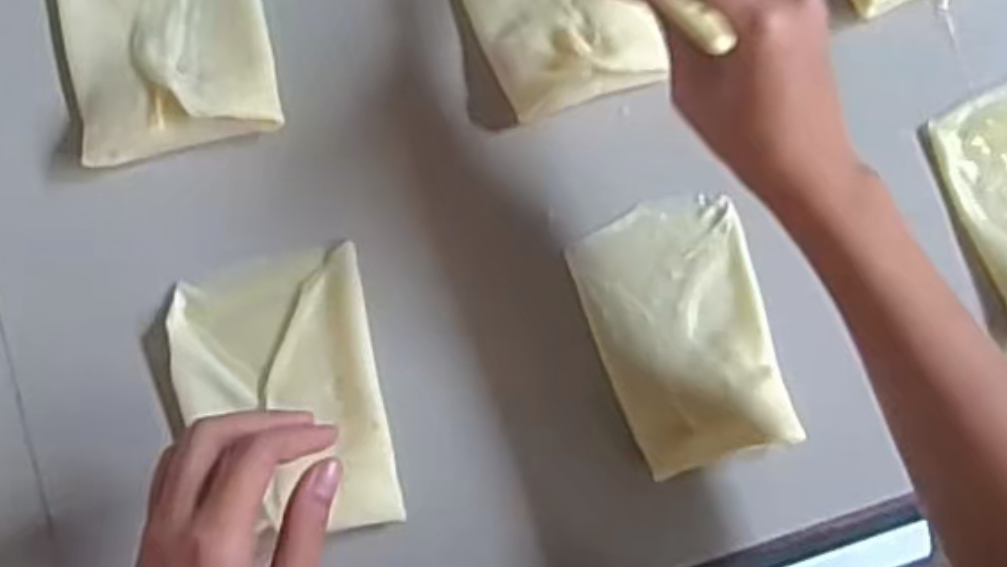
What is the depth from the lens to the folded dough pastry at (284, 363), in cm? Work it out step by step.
Opposite edges: (281, 254), (334, 532)
Physical span across the line of sight ≈ 13.2 cm
Span in pixels = sqrt((334 - 281)^2 + (532 - 254)^2) = 283 px
Focal length ≈ 1070 px
Depth = focal length * physical span / span in pixels = 1070 * 13.2 / 283 = 49.9 cm
